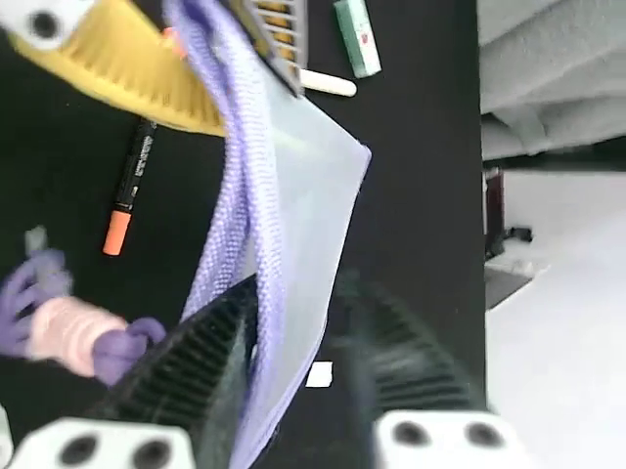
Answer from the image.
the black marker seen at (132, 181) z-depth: 0.270 m
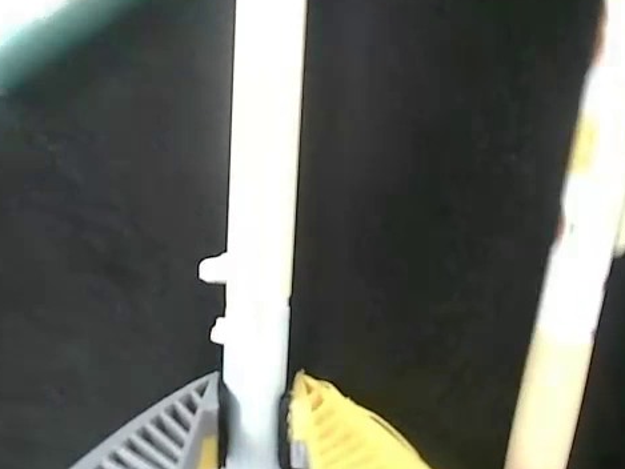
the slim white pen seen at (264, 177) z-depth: 0.121 m
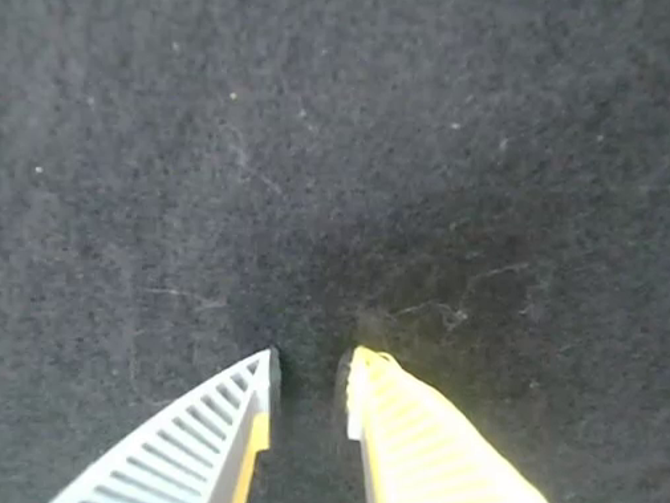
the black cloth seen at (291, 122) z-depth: 0.114 m
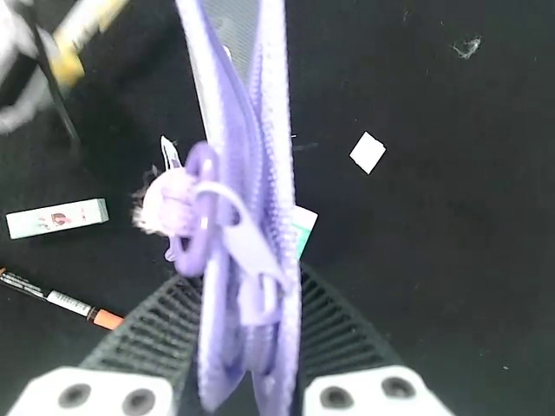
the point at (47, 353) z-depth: 0.284 m
